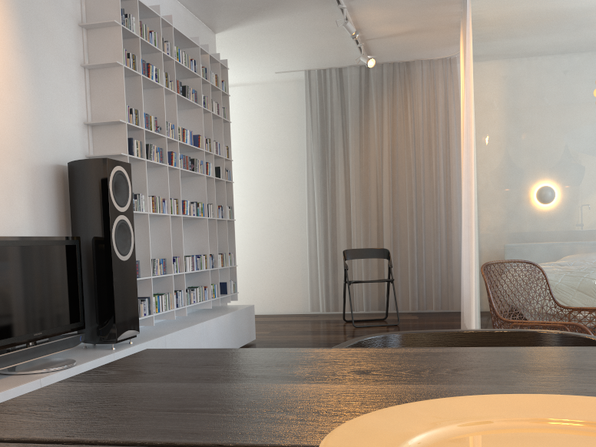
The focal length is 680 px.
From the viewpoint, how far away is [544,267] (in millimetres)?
4393

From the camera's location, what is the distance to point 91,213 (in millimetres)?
3558

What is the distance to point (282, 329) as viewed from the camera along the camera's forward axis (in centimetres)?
673

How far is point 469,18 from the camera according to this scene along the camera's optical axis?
211 inches

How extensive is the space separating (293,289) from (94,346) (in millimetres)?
4563

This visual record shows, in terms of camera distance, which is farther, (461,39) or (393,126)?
(393,126)

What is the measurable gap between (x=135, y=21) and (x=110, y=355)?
2.09 metres

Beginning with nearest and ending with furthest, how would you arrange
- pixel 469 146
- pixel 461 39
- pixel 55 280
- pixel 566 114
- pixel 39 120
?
pixel 55 280 < pixel 39 120 < pixel 566 114 < pixel 469 146 < pixel 461 39

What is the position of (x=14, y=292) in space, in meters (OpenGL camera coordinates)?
(-1.23, -0.30, -2.94)

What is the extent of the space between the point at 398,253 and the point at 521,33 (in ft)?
11.3

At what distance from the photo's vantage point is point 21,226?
3.34 meters

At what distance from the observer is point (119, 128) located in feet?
13.2

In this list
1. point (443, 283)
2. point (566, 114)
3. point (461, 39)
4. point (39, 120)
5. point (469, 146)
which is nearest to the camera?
point (39, 120)

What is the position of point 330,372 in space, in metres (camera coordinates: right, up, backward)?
(0.04, -0.20, -0.90)

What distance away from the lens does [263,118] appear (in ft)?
27.1

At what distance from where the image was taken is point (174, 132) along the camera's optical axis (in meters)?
4.78

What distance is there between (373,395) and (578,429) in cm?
24

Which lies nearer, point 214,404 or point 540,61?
point 214,404

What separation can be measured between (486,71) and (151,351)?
3.86m

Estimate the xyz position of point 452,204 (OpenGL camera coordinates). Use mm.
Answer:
(1683, 202, -7414)

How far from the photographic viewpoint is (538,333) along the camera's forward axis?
1.27m

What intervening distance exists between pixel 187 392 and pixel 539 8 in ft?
14.1

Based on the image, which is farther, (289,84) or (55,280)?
(289,84)
